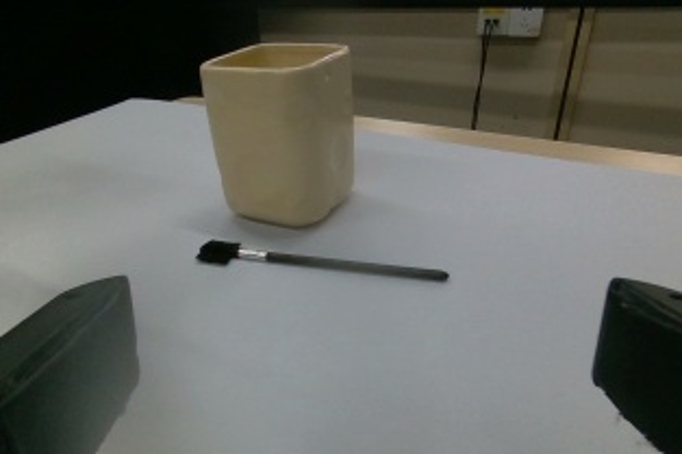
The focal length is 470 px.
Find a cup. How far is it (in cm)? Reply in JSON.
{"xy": [279, 92], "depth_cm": 27.9}
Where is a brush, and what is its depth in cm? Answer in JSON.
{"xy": [218, 253], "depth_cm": 31.6}
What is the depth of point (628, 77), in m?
1.267
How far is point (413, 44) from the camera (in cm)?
147.1
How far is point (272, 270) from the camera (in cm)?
29.9
